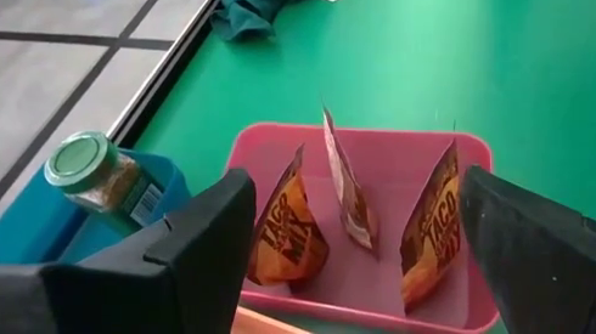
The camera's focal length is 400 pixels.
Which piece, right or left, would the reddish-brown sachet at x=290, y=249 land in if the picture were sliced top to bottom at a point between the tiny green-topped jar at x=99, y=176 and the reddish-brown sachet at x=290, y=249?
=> right
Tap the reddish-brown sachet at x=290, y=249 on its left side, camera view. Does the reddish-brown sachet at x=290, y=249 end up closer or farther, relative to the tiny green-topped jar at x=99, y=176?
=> farther
